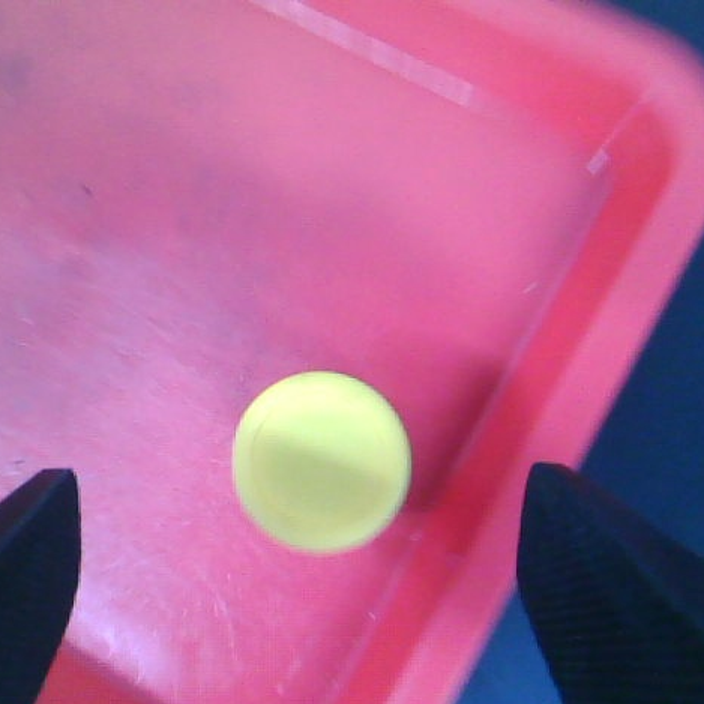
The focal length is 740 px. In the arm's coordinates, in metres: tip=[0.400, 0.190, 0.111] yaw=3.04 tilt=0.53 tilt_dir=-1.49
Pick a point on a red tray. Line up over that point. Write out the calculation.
Red tray: pixel (140, 210)
Where the gripper would land: (318, 503)
Gap right in the image ≈ -0.069 m
Gap up in the image ≈ 0.094 m
Image right, in the arm's axes = (cos(yaw), sin(yaw)) = (cos(3.04), sin(3.04)) = (-0.995, 0.101)
Image up, in the arm's axes = (-sin(yaw), cos(yaw)) = (-0.101, -0.995)
Move = gap right × image right + gap up × image up = -0.069 × (-0.995, 0.101) + 0.094 × (-0.101, -0.995) = (0.059, -0.100) m
Goal = tip + move = (0.400, 0.190) + (0.059, -0.100) = (0.459, 0.090) m
Length of the move = √(0.059² + (-0.100)²) = 0.116 m
Lined up already (within 0.02 m)? 0.116 ≥ 0.02, so no
